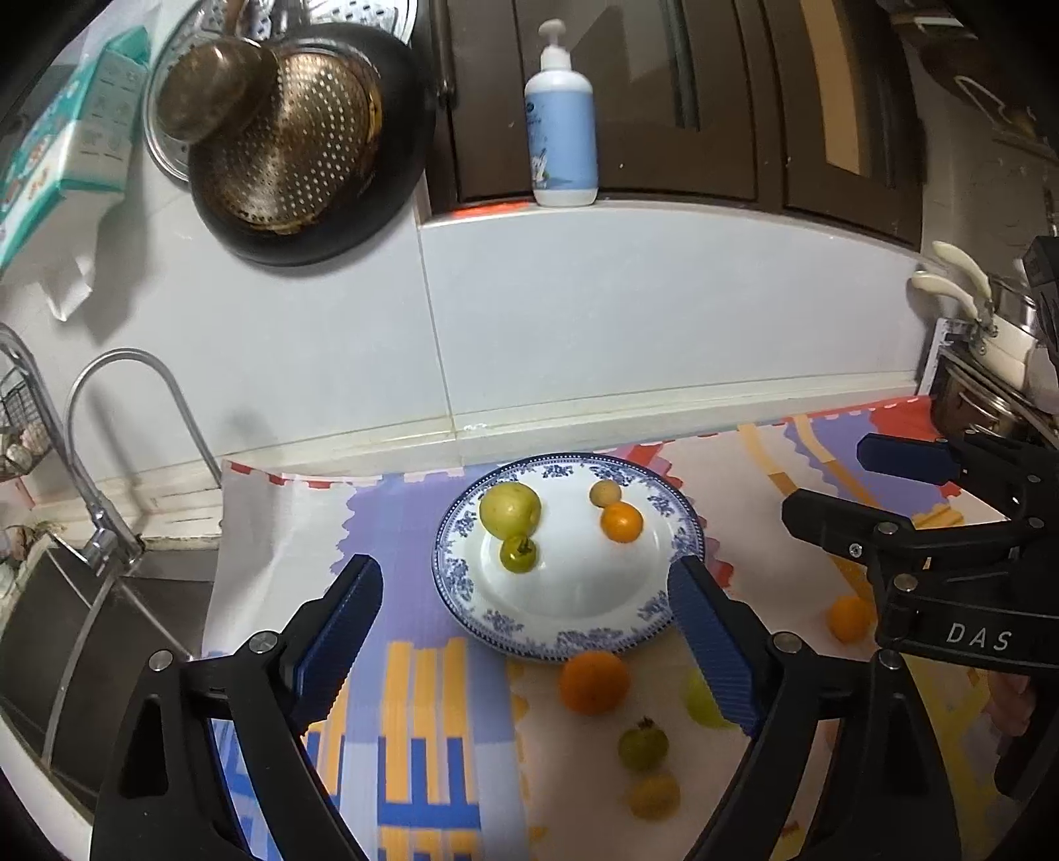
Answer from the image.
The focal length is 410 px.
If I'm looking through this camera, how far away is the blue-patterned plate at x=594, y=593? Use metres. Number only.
0.281
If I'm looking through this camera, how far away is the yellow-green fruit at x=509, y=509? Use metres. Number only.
0.310
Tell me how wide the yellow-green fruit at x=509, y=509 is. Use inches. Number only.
1.9
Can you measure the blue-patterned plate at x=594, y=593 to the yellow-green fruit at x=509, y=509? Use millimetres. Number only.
91
